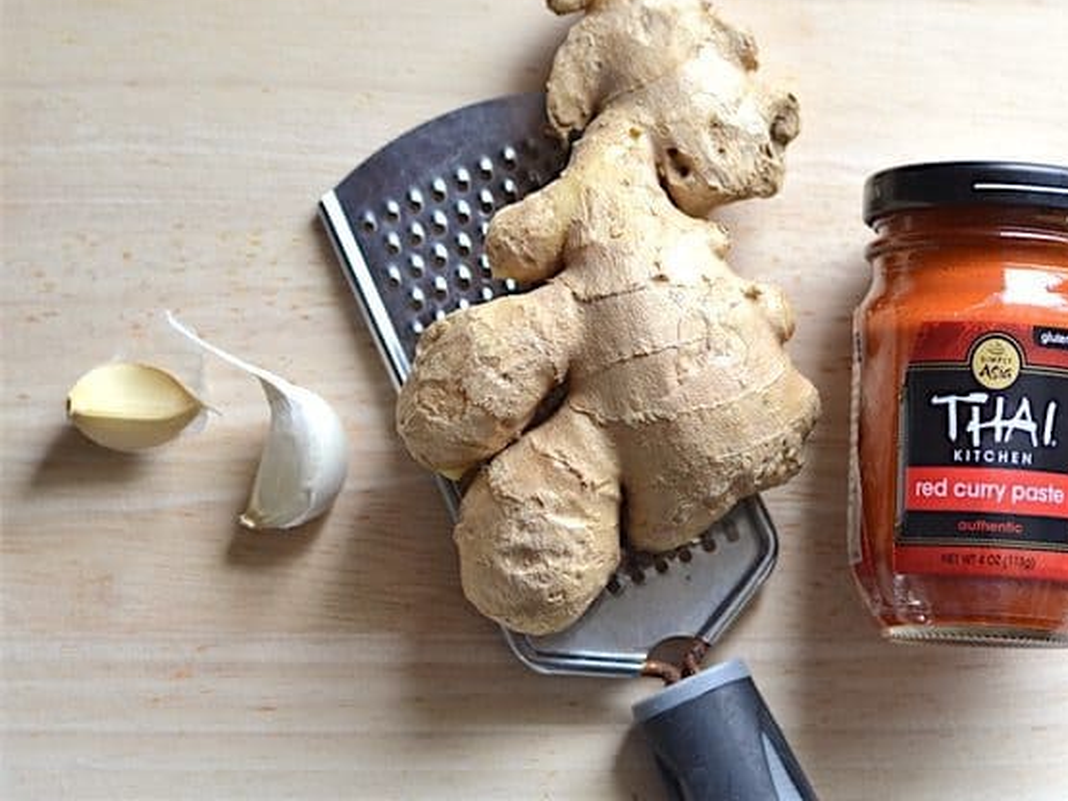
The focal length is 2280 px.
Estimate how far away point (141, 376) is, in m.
0.49
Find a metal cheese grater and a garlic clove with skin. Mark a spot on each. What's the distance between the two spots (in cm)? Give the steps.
Metal cheese grater: pixel (649, 597), depth ≈ 49.2 cm
Garlic clove with skin: pixel (289, 449), depth ≈ 48.2 cm
Gap across the image ≈ 8.3 cm
Depth gap = 49.2 - 48.2 = 1.0 cm
Straight-line distance = √(gap across the image² + depth gap²) = √(8.3² + 1.0²) = 8.4 cm
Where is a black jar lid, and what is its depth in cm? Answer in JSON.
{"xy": [995, 189], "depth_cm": 44.7}
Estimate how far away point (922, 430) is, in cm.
45.5
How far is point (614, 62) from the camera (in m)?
0.47
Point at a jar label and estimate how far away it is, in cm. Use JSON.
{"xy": [1007, 453], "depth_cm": 45.0}
